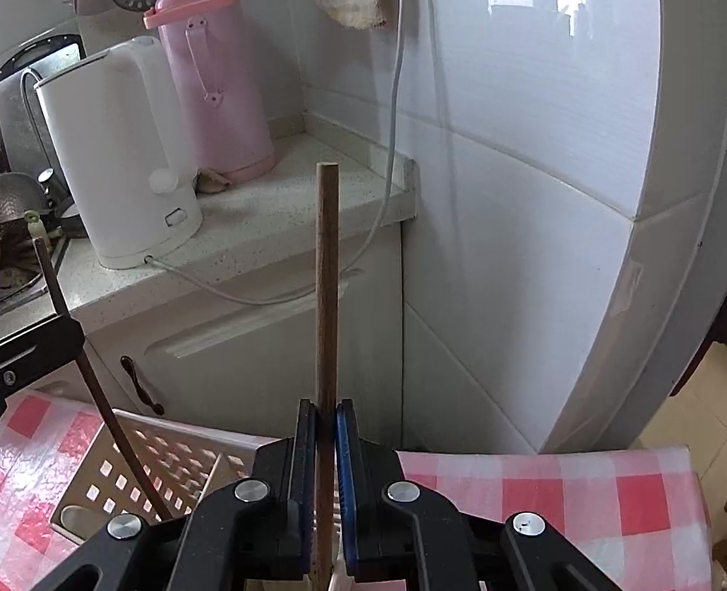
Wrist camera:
Judge whether the basket at (x=172, y=445) lies more than 8.1 cm away from the camera. yes
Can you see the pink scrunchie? no
